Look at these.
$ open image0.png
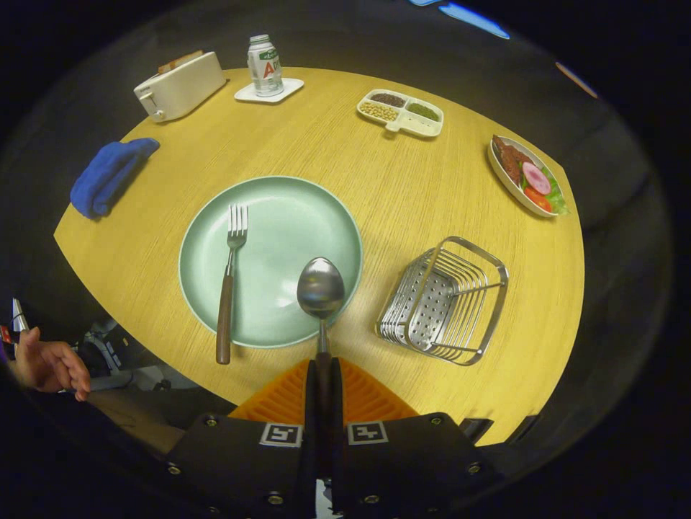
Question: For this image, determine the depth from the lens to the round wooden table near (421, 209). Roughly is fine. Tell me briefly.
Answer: 30 cm or so.

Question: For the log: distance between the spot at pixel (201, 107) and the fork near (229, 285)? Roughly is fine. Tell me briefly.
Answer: Estimated: 51 cm.

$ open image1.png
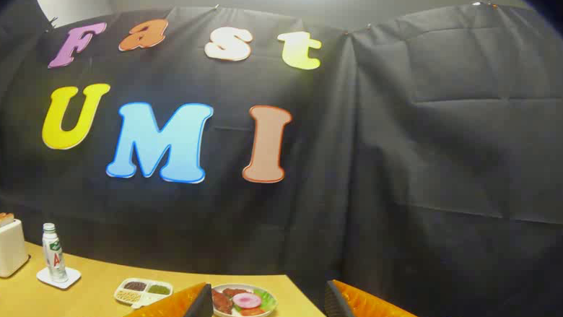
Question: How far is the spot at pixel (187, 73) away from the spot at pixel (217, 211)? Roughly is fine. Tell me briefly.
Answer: I'd say 60 cm.

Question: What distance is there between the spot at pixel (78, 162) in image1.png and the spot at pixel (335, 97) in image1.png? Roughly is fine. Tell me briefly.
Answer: approx 102 cm

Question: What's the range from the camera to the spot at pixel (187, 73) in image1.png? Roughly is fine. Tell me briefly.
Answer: I'd say 80 cm.

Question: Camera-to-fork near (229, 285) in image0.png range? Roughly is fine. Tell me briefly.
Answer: 22 cm, roughly.

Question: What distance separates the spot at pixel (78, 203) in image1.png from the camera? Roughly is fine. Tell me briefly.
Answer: Close to 59 cm.

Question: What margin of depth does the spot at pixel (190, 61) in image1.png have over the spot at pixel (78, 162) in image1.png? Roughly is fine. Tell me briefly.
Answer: Depth difference is 19 cm.

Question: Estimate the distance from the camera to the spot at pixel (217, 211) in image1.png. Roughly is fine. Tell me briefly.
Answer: Approximately 75 cm.

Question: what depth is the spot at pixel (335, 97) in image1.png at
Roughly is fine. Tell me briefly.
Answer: Roughly 91 cm.

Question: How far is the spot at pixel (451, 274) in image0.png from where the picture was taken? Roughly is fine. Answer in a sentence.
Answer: The camera is 26 cm from the spot at pixel (451, 274) in image0.png.

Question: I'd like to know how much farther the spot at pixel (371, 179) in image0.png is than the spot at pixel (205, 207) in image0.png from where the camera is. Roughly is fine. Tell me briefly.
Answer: It's 7 cm deeper.

